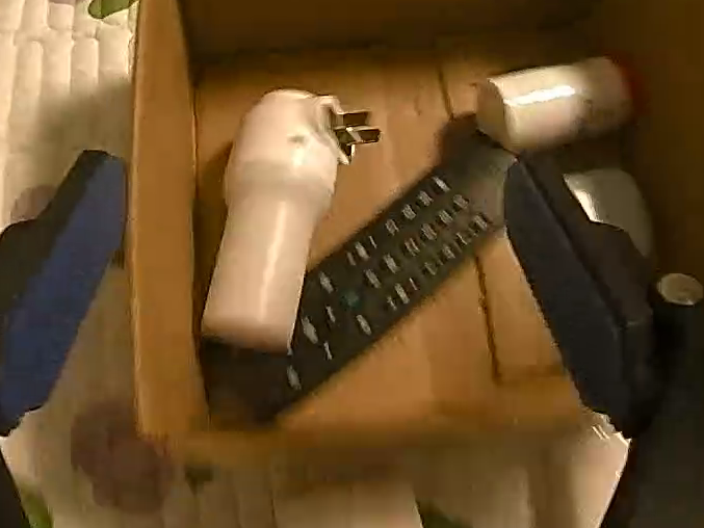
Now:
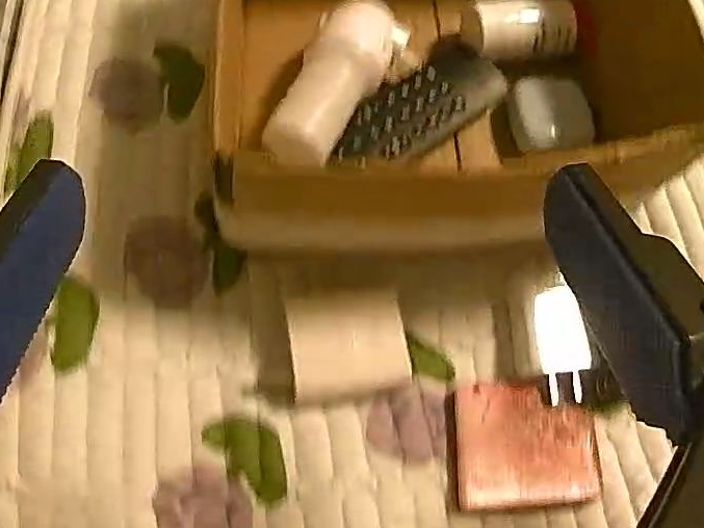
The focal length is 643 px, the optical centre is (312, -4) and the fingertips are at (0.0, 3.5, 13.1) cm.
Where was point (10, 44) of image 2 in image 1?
out of view
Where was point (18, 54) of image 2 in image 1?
out of view
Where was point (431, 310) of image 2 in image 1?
[453, 481]
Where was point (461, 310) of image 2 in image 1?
[490, 479]
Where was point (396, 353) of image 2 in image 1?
out of view
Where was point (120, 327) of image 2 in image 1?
out of view
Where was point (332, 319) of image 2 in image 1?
[335, 520]
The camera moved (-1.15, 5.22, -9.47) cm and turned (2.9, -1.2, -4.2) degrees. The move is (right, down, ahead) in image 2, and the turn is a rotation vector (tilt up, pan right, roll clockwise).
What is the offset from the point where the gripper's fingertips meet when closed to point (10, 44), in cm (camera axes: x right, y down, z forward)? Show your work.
In image 1: out of view, so can't triangulate
Estimated depth ~ 33.5 cm
Right of the camera ~ -17.1 cm
Down from the camera ~ 2.7 cm
Offset = (right, down, depth) - fingertips = (-17.1, 2.7, 33.5) - (0.0, 3.5, 13.1) = (-17.1, -0.8, 20.4) cm
Between the fingers? no
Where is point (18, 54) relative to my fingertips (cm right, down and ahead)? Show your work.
In image 1: out of view, so can't triangulate
Estimated depth ~ 33.3 cm
Right of the camera ~ -16.6 cm
Down from the camera ~ 3.3 cm
Offset = (right, down, depth) - fingertips = (-16.6, 3.3, 33.3) - (0.0, 3.5, 13.1) = (-16.6, -0.2, 20.2) cm
Between the fingers? no
